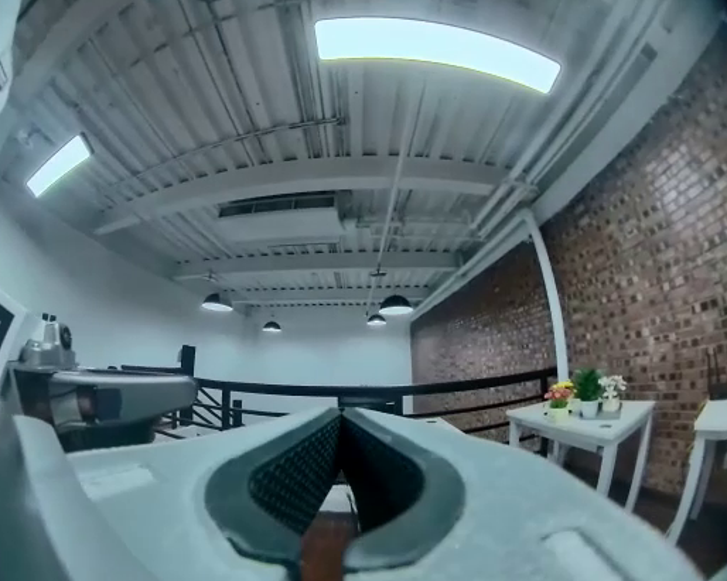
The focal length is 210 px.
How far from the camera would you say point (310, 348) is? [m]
5.4
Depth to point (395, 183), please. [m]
1.7
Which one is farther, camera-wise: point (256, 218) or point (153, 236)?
point (153, 236)
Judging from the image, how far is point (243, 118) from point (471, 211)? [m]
2.7
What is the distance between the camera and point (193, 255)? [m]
3.3
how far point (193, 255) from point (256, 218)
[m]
2.4
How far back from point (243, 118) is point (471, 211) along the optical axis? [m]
1.3
